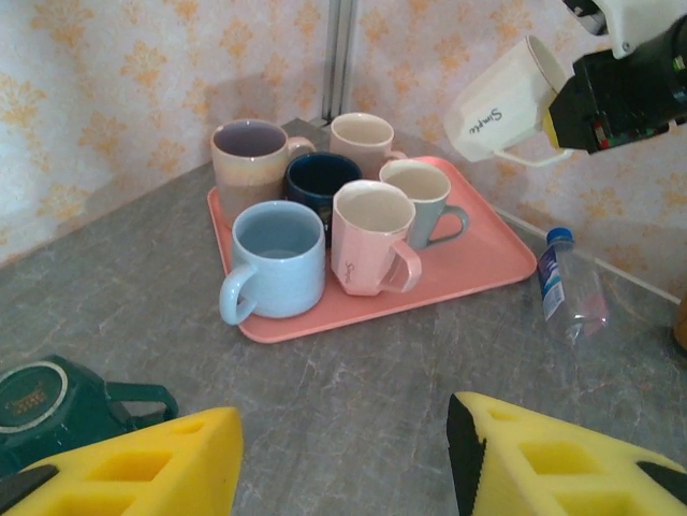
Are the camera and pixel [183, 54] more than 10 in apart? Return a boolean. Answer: True
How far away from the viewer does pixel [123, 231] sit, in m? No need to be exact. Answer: Approximately 0.53 m.
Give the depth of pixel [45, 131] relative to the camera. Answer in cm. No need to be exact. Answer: Roughly 45 cm from the viewpoint.
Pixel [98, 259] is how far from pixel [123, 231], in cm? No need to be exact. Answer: I get 5 cm.
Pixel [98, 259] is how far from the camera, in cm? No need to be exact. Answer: Maybe 49 cm.
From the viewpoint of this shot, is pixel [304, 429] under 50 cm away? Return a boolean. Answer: True
